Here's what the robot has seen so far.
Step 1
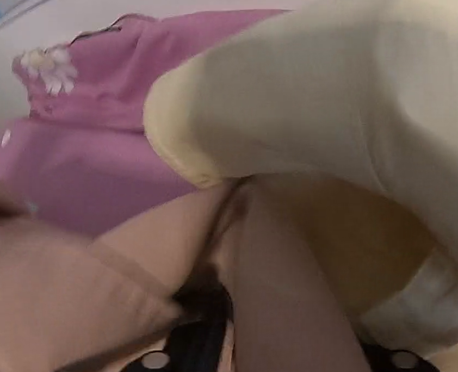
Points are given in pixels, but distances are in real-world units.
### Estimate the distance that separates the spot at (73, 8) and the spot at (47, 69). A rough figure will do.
144 mm.

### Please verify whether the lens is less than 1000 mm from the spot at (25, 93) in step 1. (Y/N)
Y.

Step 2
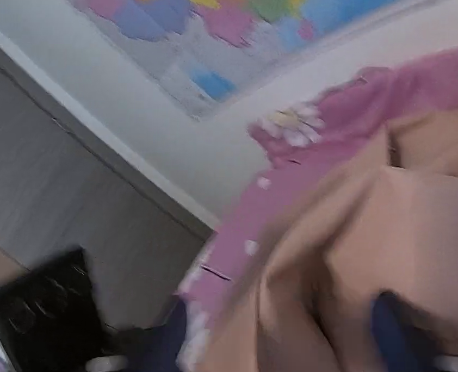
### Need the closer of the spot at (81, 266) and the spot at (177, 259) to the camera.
The spot at (81, 266).

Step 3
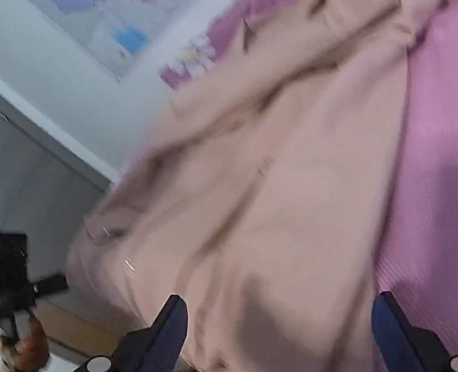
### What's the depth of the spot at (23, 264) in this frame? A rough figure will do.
396 mm.

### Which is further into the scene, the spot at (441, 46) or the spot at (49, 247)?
The spot at (49, 247).

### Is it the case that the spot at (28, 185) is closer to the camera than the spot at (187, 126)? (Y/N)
N.

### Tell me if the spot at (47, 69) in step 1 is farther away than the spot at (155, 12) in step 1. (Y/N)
Y.

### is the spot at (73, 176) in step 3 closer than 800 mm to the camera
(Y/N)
N.

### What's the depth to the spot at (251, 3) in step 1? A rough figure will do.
235 mm.

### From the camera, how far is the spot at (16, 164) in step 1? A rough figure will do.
368 mm.

